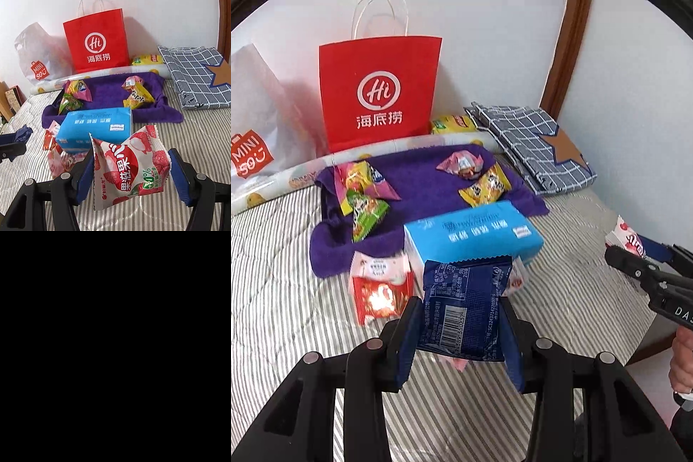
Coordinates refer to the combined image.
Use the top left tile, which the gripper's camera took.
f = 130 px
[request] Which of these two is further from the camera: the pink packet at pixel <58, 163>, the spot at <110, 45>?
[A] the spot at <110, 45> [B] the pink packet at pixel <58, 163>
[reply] [A] the spot at <110, 45>
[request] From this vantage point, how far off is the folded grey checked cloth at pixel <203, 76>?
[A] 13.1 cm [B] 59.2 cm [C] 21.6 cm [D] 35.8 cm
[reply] [D] 35.8 cm
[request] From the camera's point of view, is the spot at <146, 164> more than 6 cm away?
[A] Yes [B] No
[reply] [A] Yes
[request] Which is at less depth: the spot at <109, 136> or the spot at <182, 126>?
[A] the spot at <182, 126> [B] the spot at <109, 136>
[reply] [B] the spot at <109, 136>
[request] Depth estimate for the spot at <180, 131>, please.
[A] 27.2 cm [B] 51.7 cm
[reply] [A] 27.2 cm
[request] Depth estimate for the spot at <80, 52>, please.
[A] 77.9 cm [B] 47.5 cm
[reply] [B] 47.5 cm
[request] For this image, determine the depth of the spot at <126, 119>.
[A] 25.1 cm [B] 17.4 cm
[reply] [A] 25.1 cm
